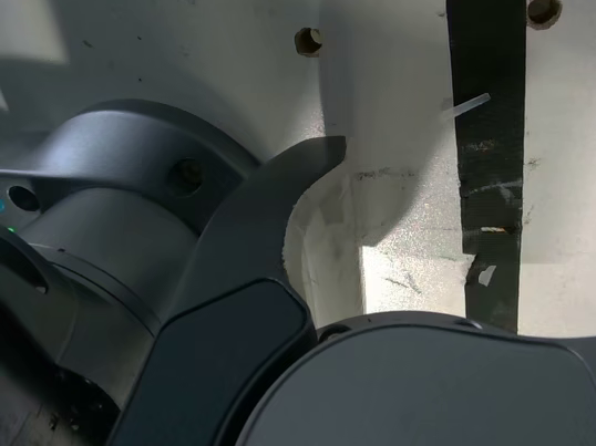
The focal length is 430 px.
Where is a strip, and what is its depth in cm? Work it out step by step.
Position in the image: (487, 148)
Opposite edges: (456, 150), (523, 152)
Size in the image = √((523 − 456)² + (152 − 150)²) = 67 px
True size ≈ 2.1 cm
Depth = focal length × true size / size in the image = 430 × 2.1 / 67 = 13.5 cm
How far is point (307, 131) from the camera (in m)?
0.149
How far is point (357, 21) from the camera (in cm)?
12.6
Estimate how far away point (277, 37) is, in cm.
13.3
